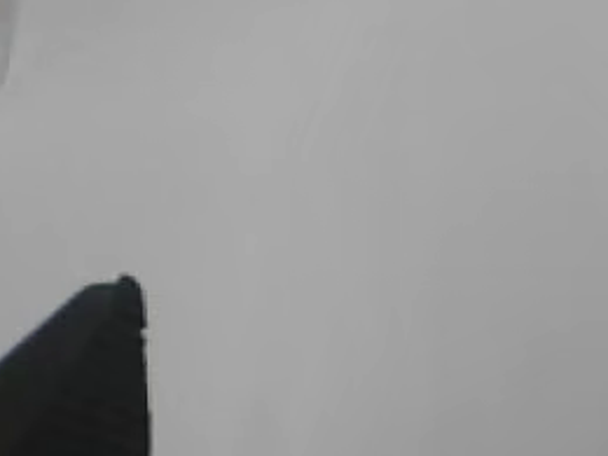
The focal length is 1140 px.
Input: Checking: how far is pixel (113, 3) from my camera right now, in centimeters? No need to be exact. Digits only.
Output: 46
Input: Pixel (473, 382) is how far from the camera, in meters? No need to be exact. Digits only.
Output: 0.36
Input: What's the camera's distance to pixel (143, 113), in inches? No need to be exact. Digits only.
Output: 17
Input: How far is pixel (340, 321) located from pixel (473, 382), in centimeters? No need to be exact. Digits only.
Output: 5
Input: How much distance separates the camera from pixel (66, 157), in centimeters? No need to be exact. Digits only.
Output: 42
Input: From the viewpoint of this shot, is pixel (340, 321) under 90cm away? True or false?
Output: True.
